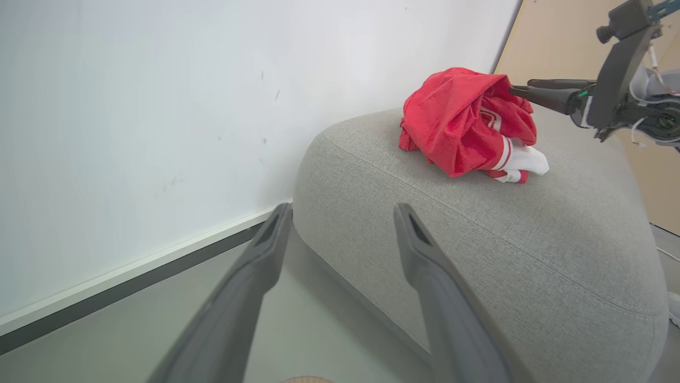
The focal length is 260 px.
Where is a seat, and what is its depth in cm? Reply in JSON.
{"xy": [478, 250], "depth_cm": 30.5}
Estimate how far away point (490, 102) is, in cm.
33.9
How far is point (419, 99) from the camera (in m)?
0.380
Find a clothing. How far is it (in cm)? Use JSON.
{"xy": [457, 122], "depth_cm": 31.4}
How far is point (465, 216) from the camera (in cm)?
31.9
